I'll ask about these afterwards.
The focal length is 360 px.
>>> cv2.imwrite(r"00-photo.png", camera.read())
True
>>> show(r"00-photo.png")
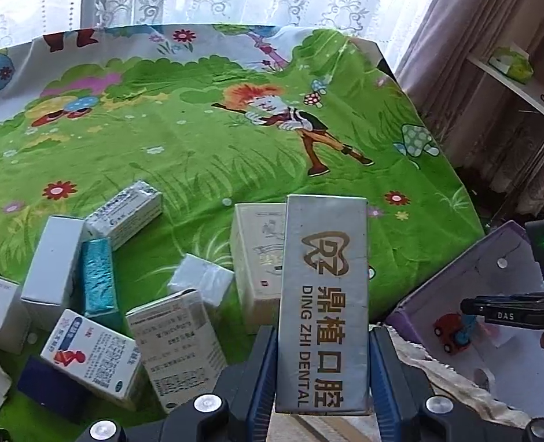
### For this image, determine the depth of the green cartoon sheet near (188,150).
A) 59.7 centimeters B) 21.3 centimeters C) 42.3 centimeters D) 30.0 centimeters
C)

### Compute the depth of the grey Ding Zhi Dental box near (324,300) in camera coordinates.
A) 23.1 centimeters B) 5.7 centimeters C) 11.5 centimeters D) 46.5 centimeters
C)

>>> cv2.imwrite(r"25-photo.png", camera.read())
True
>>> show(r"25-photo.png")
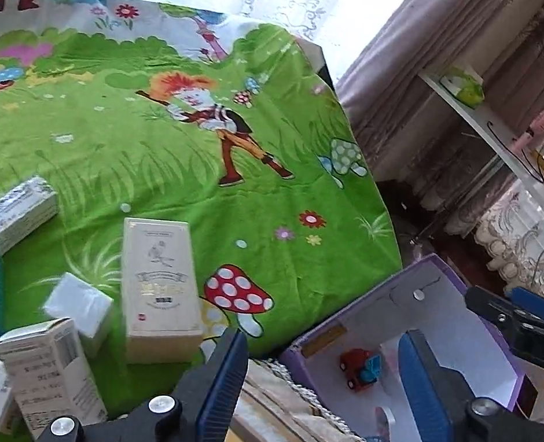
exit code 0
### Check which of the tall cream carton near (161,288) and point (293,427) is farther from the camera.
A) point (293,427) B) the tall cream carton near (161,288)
B)

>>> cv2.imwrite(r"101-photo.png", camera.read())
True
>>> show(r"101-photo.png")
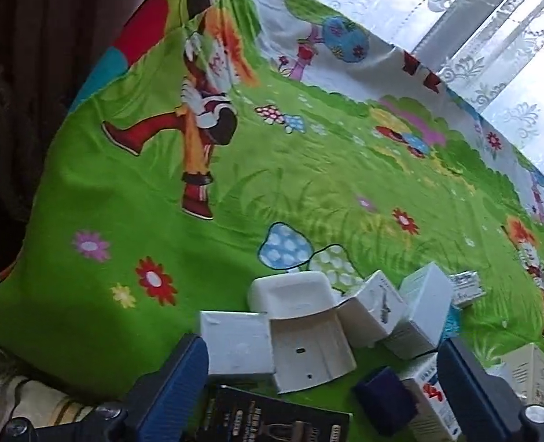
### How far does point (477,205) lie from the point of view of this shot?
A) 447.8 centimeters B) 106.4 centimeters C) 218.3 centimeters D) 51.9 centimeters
D)

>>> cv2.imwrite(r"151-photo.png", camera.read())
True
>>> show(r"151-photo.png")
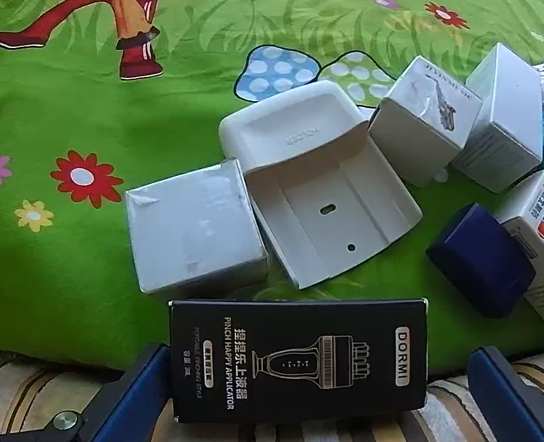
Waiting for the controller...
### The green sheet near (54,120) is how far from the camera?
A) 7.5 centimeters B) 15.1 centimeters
B)

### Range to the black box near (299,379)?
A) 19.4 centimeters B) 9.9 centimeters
B)

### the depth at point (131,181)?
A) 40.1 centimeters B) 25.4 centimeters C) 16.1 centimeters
C)

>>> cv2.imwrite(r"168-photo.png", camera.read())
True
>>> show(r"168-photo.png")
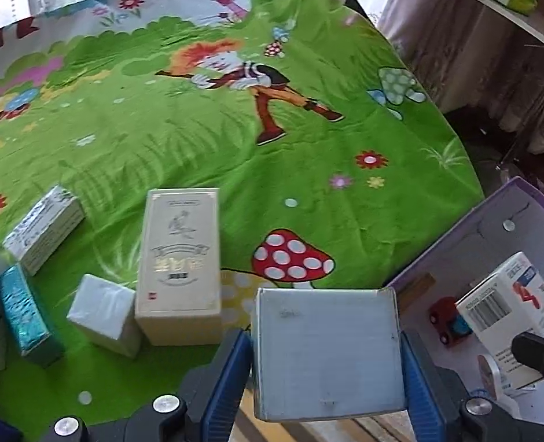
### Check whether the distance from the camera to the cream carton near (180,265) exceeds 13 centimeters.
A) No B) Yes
B)

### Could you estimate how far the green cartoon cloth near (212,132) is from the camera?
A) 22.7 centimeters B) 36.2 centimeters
B)

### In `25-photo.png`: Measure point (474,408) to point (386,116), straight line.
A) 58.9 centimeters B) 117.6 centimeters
B)

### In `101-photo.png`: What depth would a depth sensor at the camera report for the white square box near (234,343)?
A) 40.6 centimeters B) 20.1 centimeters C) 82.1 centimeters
B)

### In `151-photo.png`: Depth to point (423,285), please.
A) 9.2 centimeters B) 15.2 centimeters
B)

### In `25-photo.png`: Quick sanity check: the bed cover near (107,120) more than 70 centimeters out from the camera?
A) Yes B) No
B)

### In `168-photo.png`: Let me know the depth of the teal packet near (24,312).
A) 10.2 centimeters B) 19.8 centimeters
B)

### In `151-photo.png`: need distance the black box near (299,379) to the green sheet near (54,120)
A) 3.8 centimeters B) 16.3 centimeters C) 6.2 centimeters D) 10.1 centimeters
B)

